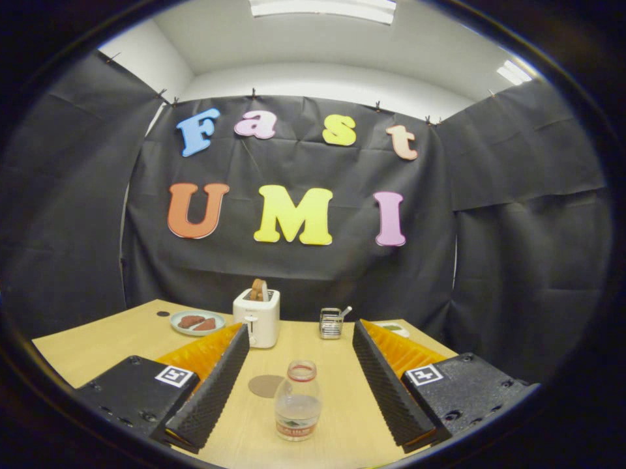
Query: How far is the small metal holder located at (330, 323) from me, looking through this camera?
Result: 63.4 centimeters
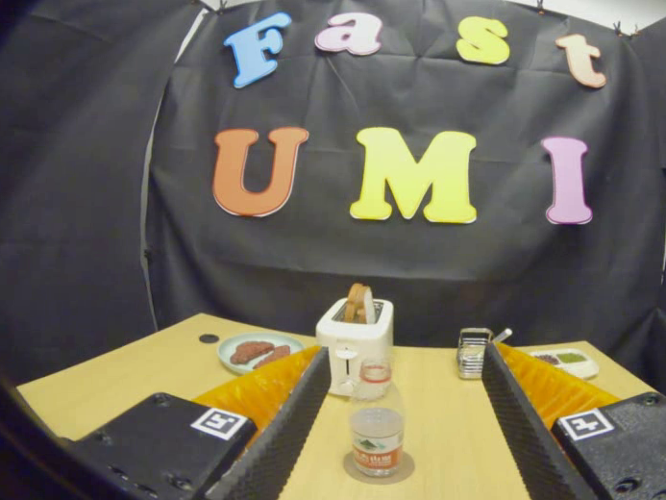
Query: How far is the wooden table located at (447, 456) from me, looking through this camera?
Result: 32.1 centimeters
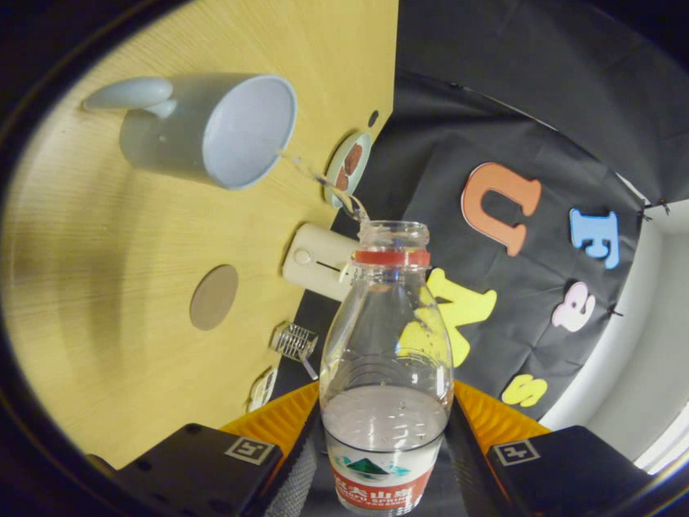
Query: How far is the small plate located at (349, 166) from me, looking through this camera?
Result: 57.9 centimeters
